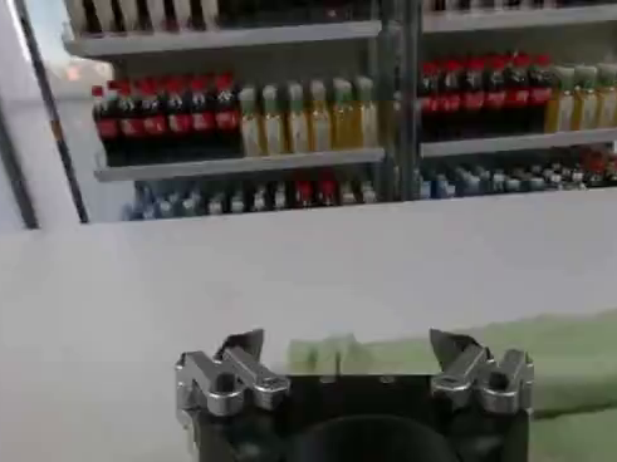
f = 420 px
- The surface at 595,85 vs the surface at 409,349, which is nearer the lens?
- the surface at 409,349
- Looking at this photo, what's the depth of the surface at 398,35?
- 1.10 m
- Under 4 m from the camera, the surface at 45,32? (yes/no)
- yes
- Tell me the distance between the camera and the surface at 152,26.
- 1.20 m
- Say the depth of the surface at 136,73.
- 1.49 m
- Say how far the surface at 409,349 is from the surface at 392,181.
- 1.02 m
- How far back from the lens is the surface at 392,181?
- 1.28 m
